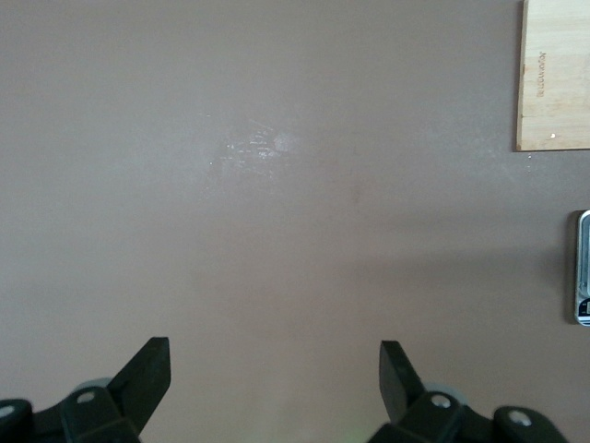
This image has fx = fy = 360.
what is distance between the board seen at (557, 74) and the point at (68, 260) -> 91.2 centimeters
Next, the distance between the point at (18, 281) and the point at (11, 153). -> 24.2 centimeters
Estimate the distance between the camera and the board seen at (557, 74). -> 57.3 centimeters
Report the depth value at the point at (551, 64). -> 57.2 centimeters
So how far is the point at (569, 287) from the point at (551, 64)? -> 38.1 centimeters
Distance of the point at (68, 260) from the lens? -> 66.9 centimeters
